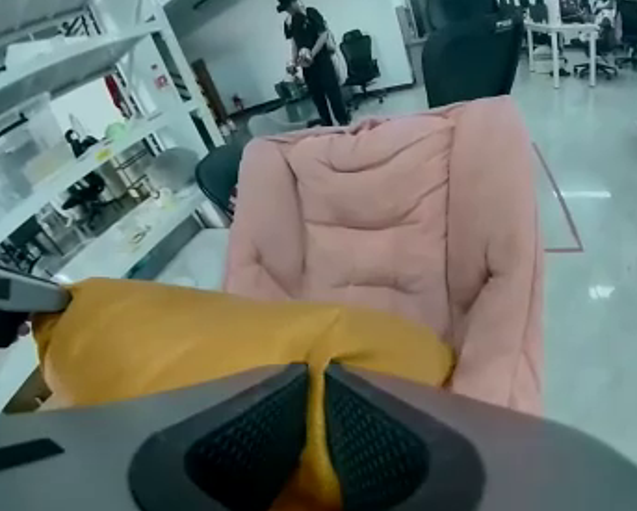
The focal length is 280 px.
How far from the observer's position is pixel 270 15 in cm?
356.6

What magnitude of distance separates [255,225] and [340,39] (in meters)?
4.513

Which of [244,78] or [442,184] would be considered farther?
[244,78]

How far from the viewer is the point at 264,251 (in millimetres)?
653

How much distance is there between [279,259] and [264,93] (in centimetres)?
504.5

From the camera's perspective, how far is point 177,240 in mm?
1905

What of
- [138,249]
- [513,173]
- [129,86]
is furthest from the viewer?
[129,86]

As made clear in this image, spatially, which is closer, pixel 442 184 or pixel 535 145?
pixel 442 184

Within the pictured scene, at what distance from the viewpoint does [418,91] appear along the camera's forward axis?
12.204ft

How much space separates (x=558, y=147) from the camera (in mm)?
1697

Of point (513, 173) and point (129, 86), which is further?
point (129, 86)

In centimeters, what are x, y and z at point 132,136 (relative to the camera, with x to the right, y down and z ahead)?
(-76.7, -47.0, 95.7)

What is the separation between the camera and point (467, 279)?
1.554ft

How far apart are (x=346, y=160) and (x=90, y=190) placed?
382.1 centimetres

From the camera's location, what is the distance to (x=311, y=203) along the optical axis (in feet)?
2.145

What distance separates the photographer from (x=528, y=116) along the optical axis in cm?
217.2

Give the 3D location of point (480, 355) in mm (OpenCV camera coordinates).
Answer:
(237, 153, 375)

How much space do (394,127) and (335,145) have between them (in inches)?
5.27

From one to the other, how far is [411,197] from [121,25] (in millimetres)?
1875

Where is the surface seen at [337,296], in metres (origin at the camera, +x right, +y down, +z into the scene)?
(0.044, 0.099, 0.672)

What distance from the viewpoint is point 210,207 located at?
1935 mm

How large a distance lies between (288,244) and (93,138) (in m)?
4.250

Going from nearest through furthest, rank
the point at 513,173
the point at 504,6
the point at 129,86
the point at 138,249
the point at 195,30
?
1. the point at 513,173
2. the point at 504,6
3. the point at 138,249
4. the point at 129,86
5. the point at 195,30
